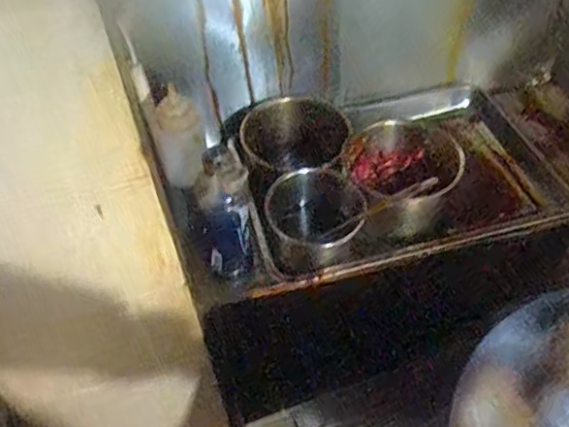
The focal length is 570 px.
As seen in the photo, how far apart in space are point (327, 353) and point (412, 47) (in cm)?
56.7

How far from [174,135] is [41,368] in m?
0.392

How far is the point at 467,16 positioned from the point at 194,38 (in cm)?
51.6

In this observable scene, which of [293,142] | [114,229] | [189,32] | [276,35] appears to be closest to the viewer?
[114,229]

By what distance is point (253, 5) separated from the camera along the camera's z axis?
0.863 metres

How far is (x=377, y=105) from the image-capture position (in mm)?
1047

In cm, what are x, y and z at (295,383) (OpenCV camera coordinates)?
(1.8, 29.5, 98.8)

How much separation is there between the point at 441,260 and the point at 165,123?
1.598 ft

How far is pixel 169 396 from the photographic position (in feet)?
3.015

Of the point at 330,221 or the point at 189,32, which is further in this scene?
the point at 330,221

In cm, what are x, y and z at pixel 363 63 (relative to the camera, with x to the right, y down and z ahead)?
(13.9, -26.6, 101.2)

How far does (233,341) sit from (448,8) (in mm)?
687

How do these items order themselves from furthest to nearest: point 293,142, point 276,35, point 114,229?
1. point 293,142
2. point 276,35
3. point 114,229

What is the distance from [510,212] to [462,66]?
0.317 m

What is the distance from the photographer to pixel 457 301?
3.174 feet

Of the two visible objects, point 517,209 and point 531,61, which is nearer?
point 517,209

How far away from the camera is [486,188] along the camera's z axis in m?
0.884

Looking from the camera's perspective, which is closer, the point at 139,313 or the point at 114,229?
the point at 114,229

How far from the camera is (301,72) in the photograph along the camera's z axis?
949mm

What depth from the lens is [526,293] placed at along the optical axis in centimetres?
95.7

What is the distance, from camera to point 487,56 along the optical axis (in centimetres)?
106.2

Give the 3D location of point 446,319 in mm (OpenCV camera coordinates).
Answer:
(276, 181, 971)

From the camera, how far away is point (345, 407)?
3.245 feet
